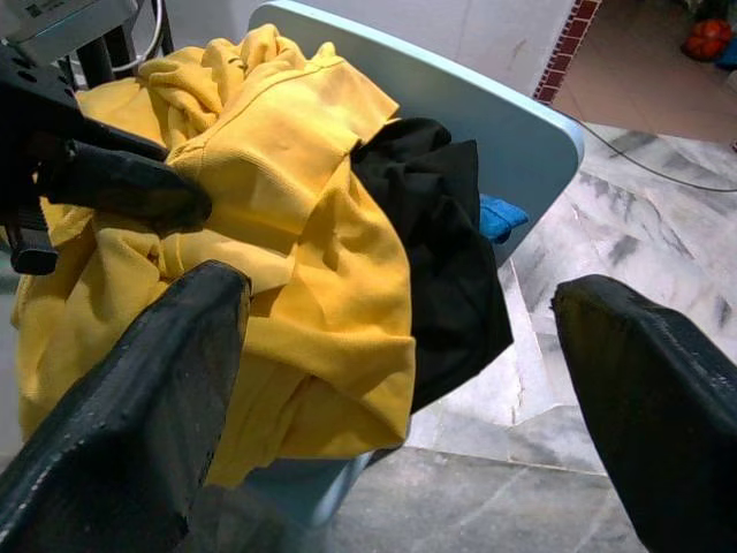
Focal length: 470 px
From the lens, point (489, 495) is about 78.6 cm away.
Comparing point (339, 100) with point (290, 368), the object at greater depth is point (339, 100).
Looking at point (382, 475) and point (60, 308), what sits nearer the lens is point (60, 308).
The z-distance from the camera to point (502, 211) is 32.6 cm.
